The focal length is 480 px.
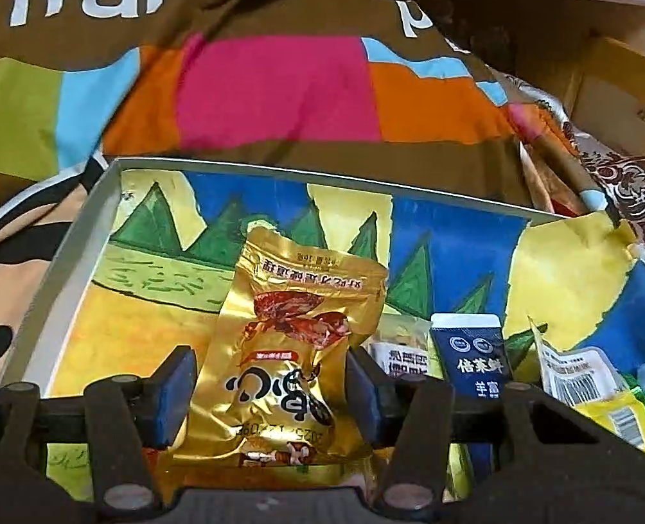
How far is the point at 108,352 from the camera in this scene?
216 mm

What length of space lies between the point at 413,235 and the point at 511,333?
8.6cm

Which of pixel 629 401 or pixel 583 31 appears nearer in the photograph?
pixel 629 401

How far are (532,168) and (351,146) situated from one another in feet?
0.51

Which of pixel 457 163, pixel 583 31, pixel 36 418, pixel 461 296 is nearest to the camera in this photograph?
pixel 36 418

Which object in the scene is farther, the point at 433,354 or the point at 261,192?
the point at 261,192

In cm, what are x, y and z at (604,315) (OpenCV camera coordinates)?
(18.8, 3.7, 27.5)

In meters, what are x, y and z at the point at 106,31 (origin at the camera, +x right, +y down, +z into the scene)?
(-0.151, -0.166, 0.286)

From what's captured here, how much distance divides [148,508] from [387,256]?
241 mm

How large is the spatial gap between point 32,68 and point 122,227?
133mm

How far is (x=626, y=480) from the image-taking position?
5.7 centimetres

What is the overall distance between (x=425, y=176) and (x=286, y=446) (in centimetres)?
24.2

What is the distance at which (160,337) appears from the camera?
0.747ft

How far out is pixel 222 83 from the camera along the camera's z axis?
30.3 centimetres

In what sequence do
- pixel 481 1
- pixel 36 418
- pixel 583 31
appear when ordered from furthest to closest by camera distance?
pixel 481 1 > pixel 583 31 > pixel 36 418

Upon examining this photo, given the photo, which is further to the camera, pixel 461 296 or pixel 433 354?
pixel 461 296

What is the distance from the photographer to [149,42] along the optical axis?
0.933ft

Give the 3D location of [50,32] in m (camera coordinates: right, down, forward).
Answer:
(-0.195, -0.168, 0.276)

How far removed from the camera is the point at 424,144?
34.4 centimetres

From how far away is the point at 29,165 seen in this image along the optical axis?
247 millimetres

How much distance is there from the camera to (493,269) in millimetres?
295

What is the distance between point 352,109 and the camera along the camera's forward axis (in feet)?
1.09

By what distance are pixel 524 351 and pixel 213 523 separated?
241 mm
